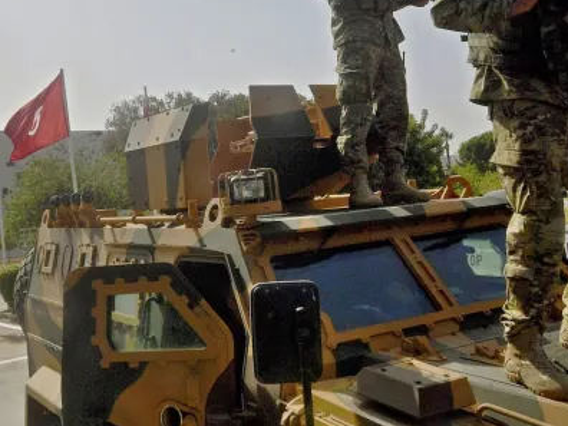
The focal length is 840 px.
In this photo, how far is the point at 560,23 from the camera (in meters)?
3.23

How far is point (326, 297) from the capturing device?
3712mm

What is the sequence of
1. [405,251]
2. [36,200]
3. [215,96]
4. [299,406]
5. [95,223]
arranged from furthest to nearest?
[215,96], [36,200], [95,223], [405,251], [299,406]

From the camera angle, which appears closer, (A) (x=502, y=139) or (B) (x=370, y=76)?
(A) (x=502, y=139)

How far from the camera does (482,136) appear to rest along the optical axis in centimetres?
5016

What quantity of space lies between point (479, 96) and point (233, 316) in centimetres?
139

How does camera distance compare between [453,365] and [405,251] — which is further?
[405,251]

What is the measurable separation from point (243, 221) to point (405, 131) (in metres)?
2.18

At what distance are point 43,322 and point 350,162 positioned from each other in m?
2.41

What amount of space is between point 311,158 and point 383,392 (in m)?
2.95

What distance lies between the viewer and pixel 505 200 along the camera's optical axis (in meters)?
4.54

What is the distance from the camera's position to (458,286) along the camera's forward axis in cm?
415

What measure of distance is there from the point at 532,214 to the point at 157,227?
1.94 m

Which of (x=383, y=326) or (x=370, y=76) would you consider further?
(x=370, y=76)

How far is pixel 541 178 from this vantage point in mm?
3215

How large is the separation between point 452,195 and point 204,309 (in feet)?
6.82

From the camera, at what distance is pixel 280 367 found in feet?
8.17

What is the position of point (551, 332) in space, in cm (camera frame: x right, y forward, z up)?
(116, 389, -51)

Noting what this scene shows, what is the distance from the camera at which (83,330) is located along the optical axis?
12.2 feet

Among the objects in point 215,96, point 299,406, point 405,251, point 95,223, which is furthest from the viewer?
point 215,96

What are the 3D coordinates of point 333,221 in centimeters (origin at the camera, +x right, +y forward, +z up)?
(22, 383, -4)

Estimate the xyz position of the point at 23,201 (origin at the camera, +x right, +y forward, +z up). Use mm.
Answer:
(-6897, 21822, 290)

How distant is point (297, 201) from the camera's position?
5.55 m
